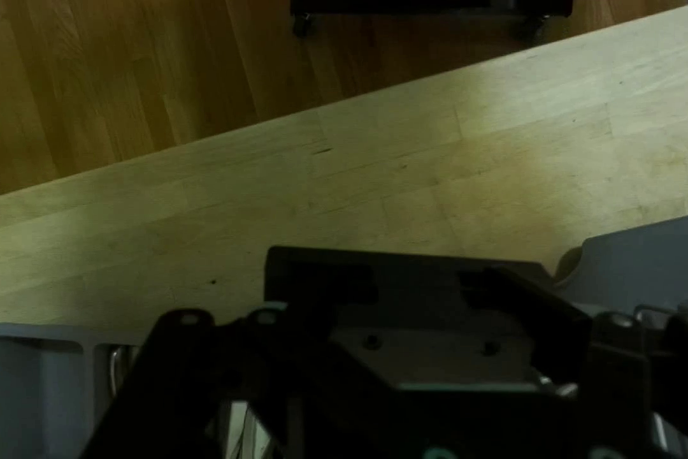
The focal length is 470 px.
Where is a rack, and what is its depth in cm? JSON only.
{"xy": [662, 261], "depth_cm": 27.7}
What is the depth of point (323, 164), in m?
0.309
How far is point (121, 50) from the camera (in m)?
1.214
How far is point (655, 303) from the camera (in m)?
0.274
